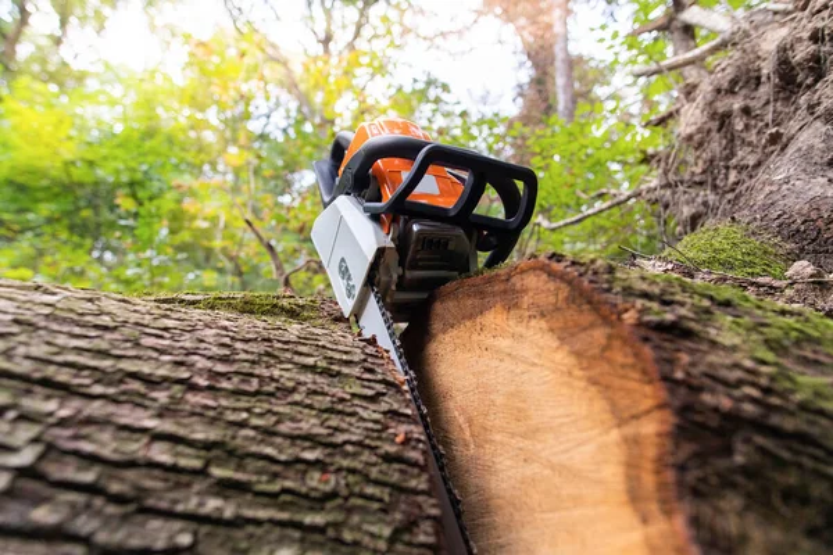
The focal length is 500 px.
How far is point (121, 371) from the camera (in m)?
0.362
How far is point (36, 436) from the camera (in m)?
0.311
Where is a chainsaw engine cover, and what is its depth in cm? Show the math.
Pixel: (433, 254)
Opposite edges: (401, 262), (471, 244)
Span in pixels = √((471 − 401)² + (262 − 244)²) = 72 px
Real span ≈ 7.8 cm
Distance = focal length × real span / span in pixels = 500 × 7.8 / 72 = 54.2 cm
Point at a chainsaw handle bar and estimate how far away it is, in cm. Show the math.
Pixel: (451, 161)
Opposite edges: (333, 149), (535, 200)
Span in pixels = √((535 − 333)² + (200 − 149)²) = 208 px
Real span ≈ 22.1 cm
Distance = focal length × real span / span in pixels = 500 × 22.1 / 208 = 53.1 cm
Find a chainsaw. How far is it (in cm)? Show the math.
Pixel: (413, 239)
Opposite edges: (404, 122), (454, 551)
Span in pixels = √((454 − 404)² + (551 − 122)²) = 432 px
Real span ≈ 48.0 cm
Distance = focal length × real span / span in pixels = 500 × 48.0 / 432 = 55.6 cm
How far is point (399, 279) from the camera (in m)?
0.545
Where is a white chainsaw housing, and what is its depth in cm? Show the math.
Pixel: (349, 250)
Opposite edges: (343, 194), (354, 314)
Span in pixels = √((354 − 343)² + (314 − 194)²) = 121 px
Real span ≈ 14.2 cm
Distance = focal length × real span / span in pixels = 500 × 14.2 / 121 = 58.7 cm
